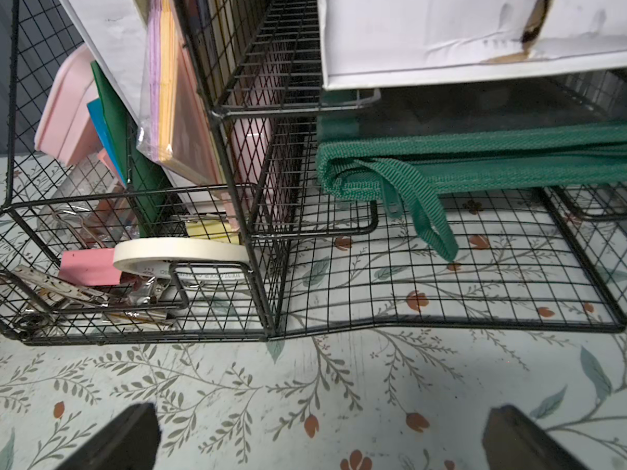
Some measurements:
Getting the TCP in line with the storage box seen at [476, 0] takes 0.053 metres right and 0.098 metres up.
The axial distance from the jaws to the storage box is 0.081 metres.
